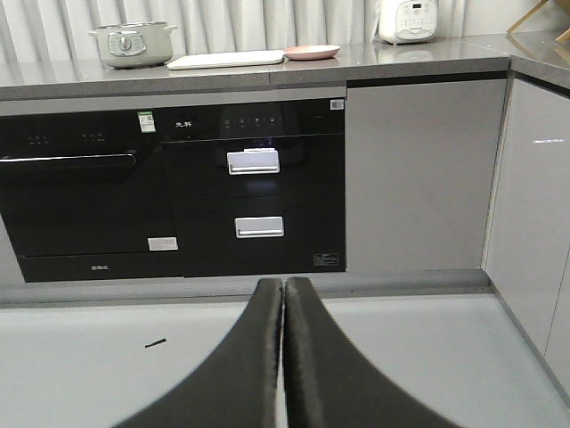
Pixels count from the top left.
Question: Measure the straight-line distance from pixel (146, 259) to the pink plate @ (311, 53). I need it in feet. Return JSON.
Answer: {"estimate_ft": 3.0}

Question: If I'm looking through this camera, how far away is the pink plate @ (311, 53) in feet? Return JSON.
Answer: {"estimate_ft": 4.6}

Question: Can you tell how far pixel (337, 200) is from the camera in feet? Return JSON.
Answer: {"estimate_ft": 4.8}

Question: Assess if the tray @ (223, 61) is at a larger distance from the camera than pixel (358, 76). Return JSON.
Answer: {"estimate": true}

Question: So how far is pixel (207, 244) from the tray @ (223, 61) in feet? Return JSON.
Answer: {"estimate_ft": 2.1}

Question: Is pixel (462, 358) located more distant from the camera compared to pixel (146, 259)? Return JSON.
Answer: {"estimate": false}

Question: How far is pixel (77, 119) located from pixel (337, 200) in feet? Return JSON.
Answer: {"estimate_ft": 2.8}

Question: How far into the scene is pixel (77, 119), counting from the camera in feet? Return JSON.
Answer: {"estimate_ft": 4.5}

